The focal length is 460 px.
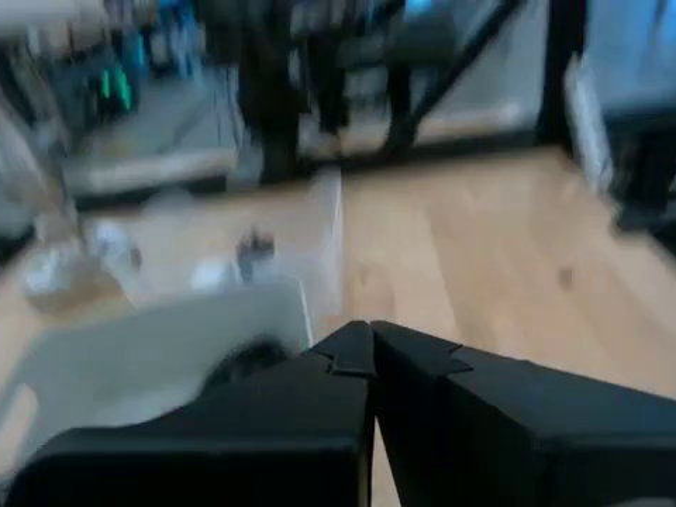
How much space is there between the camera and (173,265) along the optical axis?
52.0 cm

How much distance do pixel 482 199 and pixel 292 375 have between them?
49.8 cm

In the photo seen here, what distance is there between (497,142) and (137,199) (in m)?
0.526

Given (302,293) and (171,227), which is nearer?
(302,293)

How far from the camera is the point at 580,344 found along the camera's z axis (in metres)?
0.335

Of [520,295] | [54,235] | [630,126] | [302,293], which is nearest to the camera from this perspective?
[302,293]

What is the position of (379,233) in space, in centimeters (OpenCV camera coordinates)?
(4.5, -2.2, 50.7)

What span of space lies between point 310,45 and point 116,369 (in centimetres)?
32.4

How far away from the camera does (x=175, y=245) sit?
55.7 cm

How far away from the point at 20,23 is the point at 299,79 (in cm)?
30.5

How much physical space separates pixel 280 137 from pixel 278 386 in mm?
572

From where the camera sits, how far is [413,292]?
1.364 ft

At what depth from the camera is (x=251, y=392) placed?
0.061m

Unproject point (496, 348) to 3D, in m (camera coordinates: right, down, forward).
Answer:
(0.119, 0.071, 0.345)

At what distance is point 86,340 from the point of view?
0.326m

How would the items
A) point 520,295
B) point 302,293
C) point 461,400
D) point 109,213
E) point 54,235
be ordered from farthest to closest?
point 109,213, point 54,235, point 520,295, point 302,293, point 461,400

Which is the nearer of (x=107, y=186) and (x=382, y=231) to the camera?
(x=382, y=231)

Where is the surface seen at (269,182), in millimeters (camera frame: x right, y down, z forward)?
(-96, -99, 637)

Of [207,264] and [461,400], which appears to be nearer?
[461,400]

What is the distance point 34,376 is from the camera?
305 millimetres

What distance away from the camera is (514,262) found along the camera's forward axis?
0.427 metres

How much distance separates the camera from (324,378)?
0.221 ft

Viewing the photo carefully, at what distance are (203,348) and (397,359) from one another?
0.968ft
